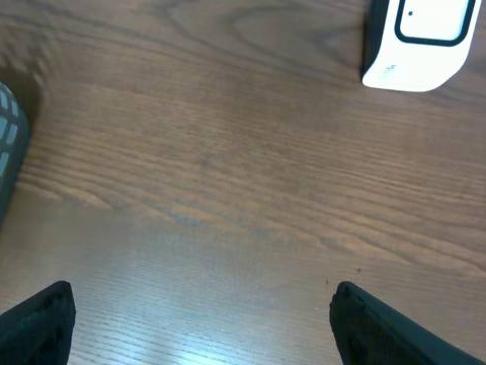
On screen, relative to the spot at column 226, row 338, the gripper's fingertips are higher.
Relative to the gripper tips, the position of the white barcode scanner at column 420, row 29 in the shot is higher.
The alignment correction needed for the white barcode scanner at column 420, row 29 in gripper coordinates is 22.1 centimeters right and 6.6 centimeters up.
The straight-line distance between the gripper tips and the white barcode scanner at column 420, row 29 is 37.3 centimeters.
